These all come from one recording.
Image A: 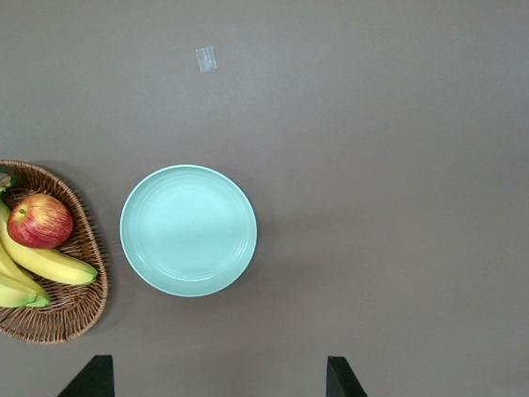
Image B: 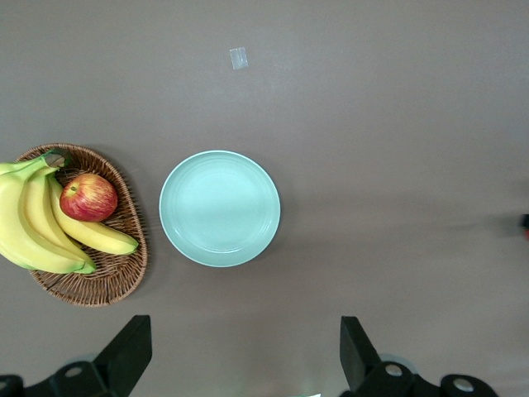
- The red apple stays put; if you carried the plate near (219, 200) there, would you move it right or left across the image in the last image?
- left
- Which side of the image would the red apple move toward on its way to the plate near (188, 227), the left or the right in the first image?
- right
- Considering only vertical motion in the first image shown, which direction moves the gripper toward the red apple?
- up
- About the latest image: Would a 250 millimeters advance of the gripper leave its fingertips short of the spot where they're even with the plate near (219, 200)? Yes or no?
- yes
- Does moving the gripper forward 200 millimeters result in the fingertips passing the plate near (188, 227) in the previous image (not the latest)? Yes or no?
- no
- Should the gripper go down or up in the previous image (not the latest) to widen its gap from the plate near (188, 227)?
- down
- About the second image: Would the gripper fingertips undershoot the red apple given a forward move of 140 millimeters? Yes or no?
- yes
